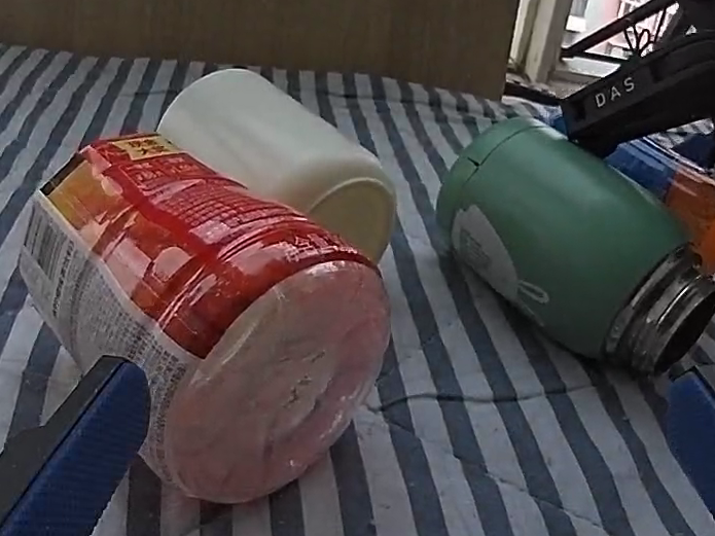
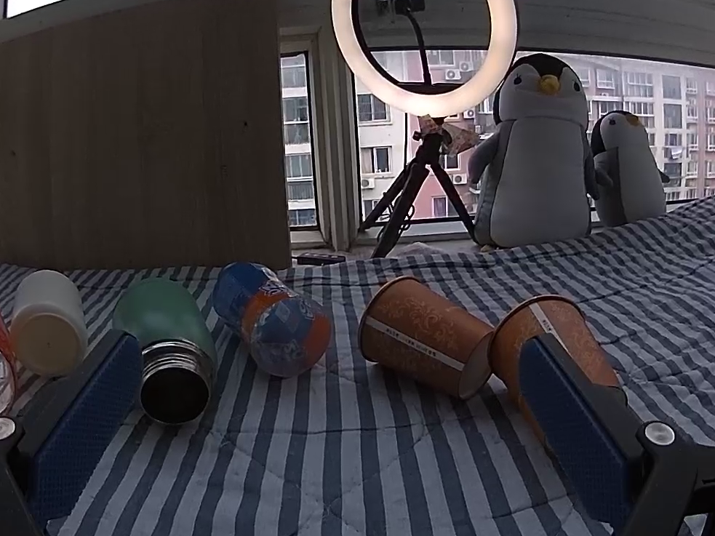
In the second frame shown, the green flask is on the left.
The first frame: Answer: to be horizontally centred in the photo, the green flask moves left.
